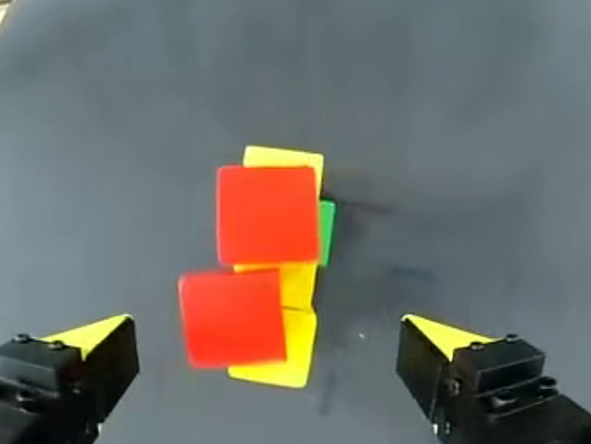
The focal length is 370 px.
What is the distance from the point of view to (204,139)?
0.758 feet

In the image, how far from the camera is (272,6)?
241 millimetres

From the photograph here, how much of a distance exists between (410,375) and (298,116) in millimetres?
181

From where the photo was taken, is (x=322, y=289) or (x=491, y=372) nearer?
(x=491, y=372)

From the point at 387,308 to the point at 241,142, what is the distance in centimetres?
14.1

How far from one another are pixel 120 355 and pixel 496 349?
0.097 m

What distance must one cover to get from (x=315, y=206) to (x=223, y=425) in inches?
7.27

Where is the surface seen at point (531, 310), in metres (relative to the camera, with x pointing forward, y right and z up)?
(0.218, 0.169, -0.066)

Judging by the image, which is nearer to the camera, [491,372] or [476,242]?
[491,372]

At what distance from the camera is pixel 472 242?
22.3 centimetres

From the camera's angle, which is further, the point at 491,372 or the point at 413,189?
the point at 413,189

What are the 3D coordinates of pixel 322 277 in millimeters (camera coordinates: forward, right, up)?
(223, 16, -34)

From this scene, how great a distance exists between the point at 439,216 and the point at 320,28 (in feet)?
0.515

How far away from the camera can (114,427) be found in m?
0.213

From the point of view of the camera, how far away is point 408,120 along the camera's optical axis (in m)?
0.231

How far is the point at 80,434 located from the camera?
0.062m

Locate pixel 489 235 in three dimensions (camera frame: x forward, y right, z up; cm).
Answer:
(22.4, 13.2, -1.1)

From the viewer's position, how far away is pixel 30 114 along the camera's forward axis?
0.770 ft

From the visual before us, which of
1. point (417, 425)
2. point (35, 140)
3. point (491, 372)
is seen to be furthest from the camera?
point (35, 140)

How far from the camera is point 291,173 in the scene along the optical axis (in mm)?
109

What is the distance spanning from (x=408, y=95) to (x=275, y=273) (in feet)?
0.596

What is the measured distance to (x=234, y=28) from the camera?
0.784 feet

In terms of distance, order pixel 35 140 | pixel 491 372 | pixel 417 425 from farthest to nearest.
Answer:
pixel 35 140
pixel 417 425
pixel 491 372
